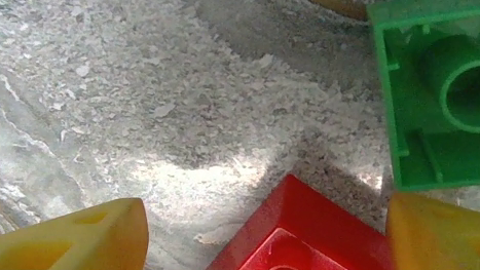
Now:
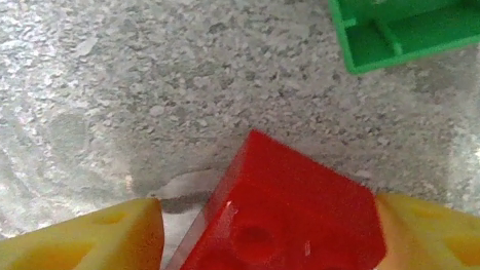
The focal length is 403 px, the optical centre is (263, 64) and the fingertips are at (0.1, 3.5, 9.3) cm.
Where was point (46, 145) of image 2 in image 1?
[114, 183]
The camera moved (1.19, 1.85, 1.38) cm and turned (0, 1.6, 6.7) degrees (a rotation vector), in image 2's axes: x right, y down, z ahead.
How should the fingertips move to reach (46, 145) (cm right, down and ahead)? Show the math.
Match in image 1: (114, 183)
Lens distortion: small
With the camera's turn undone = (114, 183) rotated by (0, -1.6, -6.7) degrees = (116, 202)
Disparity in x = 116 - 46 = 70 px
Pixels from centre = 116 - 263 = -147 px
Depth = (focal length * move right - pixels from centre * move ahead) / disparity = (403 * 1.19 - (-147) * 1.38) / 70 = (479.57 - (-202.86)) / 70 = 682.43 / 70 = 9.7 cm
Right of the camera = (x - centre x) * depth / focal length = (46 - 263) * 9.7 / 403 = -5.2 cm
Down from the camera = (y - centre y) * depth / focal length = (145 - 64) * 9.7 / 403 = 1.9 cm
Offset = (right, down, depth) - fingertips = (-5.2, 1.9, 9.7) - (0.1, 3.5, 9.3) = (-5.3, -1.6, 0.4) cm
Would the fingertips close on that exact spot? no
